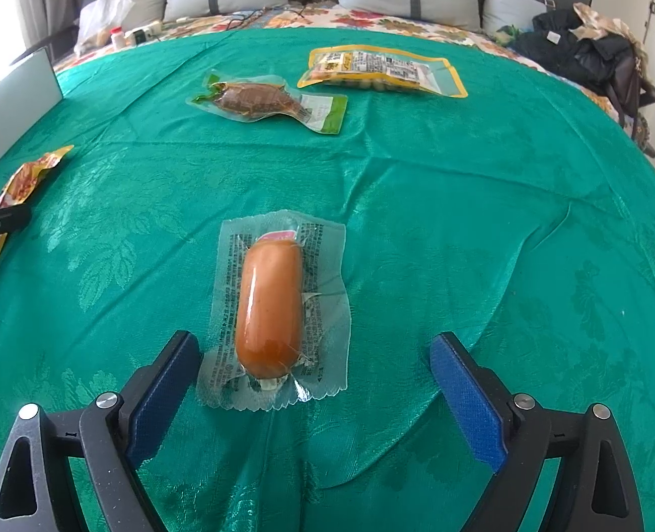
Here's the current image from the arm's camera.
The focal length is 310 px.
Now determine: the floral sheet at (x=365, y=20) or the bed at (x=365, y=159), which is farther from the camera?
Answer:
The floral sheet
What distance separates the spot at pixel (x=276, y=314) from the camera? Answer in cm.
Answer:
10.6 centimetres
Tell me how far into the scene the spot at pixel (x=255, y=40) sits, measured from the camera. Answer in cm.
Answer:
36.6 centimetres
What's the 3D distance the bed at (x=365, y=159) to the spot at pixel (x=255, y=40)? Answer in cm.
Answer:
34.9 centimetres
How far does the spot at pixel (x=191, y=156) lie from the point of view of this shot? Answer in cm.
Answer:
19.0 centimetres
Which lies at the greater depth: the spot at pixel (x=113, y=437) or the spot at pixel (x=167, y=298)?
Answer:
The spot at pixel (x=167, y=298)
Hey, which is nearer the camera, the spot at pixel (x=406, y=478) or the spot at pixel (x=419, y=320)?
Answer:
The spot at pixel (x=406, y=478)
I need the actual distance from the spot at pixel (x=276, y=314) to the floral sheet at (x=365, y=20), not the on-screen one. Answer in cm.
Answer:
103.3 centimetres
